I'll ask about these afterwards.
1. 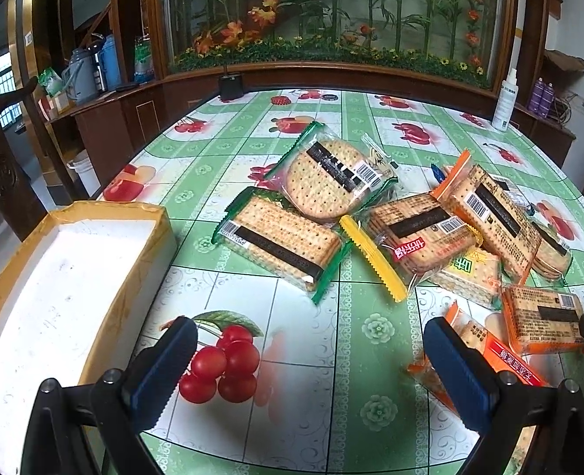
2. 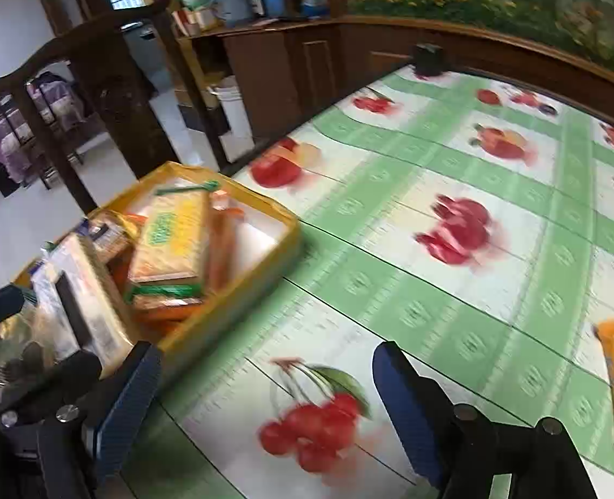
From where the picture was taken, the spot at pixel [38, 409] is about 7.8 cm away.
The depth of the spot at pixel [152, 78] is 327.4 cm.
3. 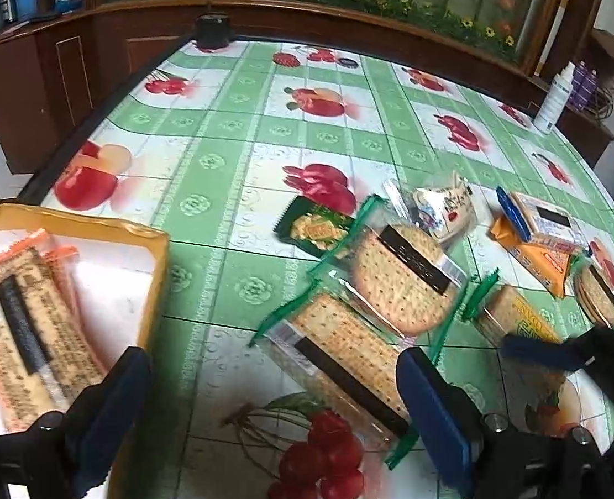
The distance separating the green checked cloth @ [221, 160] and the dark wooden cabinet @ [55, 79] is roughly 122.7 cm.
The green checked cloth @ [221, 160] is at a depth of 28.4 cm.
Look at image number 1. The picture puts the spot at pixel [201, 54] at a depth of 105.7 cm.
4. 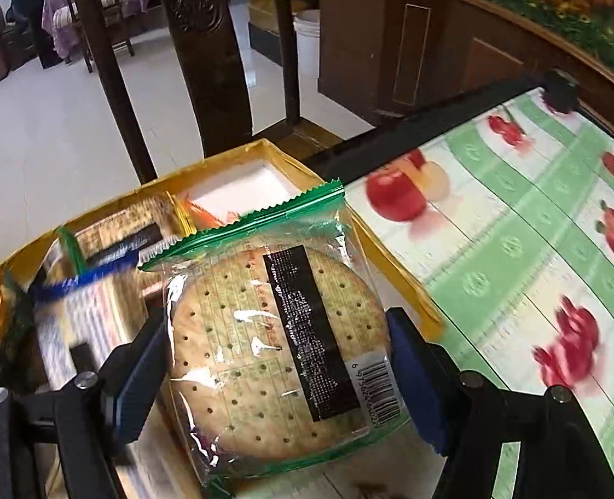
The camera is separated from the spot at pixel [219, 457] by 8.6 cm.
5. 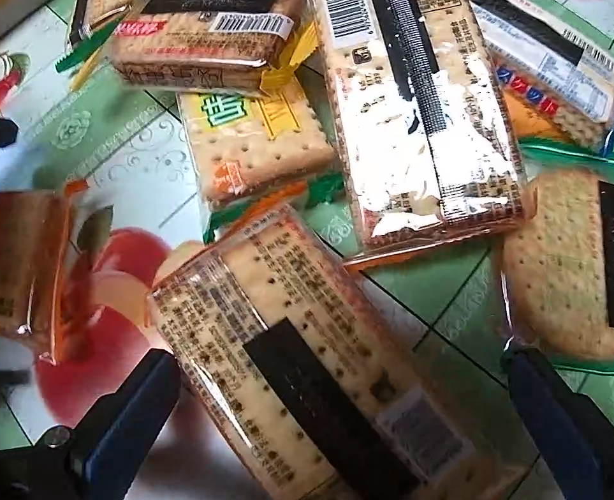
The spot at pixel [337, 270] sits 11.0 cm from the camera.
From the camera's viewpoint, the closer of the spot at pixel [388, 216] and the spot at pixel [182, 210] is the spot at pixel [388, 216].
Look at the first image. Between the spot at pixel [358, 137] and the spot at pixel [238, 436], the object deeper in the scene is the spot at pixel [358, 137].
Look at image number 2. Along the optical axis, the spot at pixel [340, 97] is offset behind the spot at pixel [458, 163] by 11.4 cm.
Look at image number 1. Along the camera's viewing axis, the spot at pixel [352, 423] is 12.3 cm out.
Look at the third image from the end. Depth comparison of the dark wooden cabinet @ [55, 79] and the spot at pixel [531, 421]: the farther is the dark wooden cabinet @ [55, 79].
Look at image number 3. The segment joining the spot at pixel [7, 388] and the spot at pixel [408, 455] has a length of 20.3 cm.
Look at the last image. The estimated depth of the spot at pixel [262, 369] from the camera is 9.9 cm.
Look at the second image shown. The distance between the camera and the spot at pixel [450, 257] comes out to 24.8 cm.
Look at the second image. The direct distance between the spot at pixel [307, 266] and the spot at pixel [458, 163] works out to 20.9 cm.
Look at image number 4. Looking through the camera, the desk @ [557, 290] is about 22.0 cm away.
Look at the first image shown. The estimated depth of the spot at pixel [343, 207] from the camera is 21.3 cm.
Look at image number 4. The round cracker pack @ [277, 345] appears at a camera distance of 10.2 cm.
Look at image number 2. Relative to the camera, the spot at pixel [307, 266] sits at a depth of 26.3 cm.
